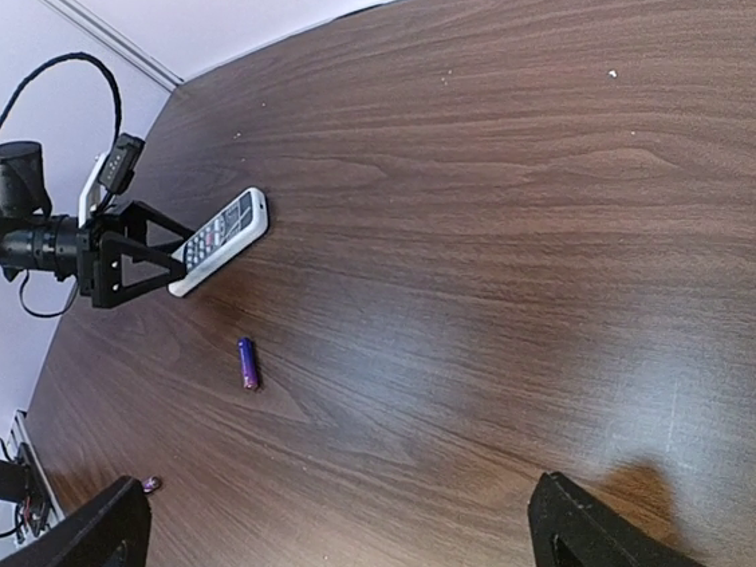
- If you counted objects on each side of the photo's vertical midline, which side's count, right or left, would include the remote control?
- left
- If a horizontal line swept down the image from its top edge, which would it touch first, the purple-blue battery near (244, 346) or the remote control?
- the remote control
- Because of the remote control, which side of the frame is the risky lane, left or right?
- left
